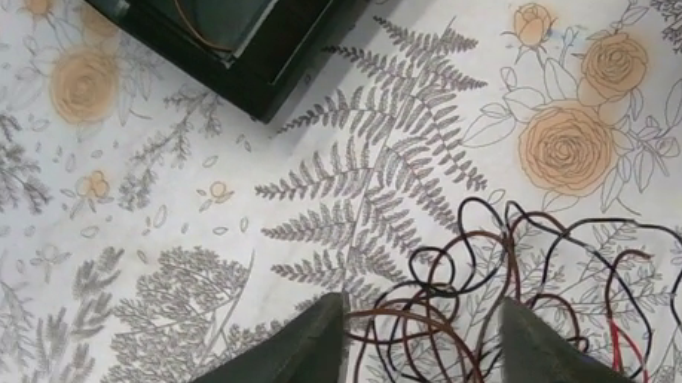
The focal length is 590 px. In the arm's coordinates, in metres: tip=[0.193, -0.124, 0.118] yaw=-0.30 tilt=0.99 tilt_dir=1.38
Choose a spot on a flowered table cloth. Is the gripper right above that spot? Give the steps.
Flowered table cloth: pixel (534, 60)
Going straight down, the gripper lands at: (463, 305)
Error right in the picture ≈ 0.031 m
Error up in the picture ≈ 0.106 m
Picture right, in the arm's axes = (cos(yaw), sin(yaw)) = (cos(-0.30), sin(-0.30)) = (0.955, -0.296)
Picture up, in the arm's axes = (-sin(yaw), cos(yaw)) = (0.296, 0.955)
Move = error right × picture right + error up × picture up = 0.031 × (0.955, -0.296) + 0.106 × (0.296, 0.955) = (0.061, 0.092) m
Target = tip + move = (0.193, -0.124) + (0.061, 0.092) = (0.254, -0.032) m
Distance to move = √(0.061² + 0.092²) = 0.110 m
Lined up (within 0.02 m)? 0.110 ≥ 0.02, so no
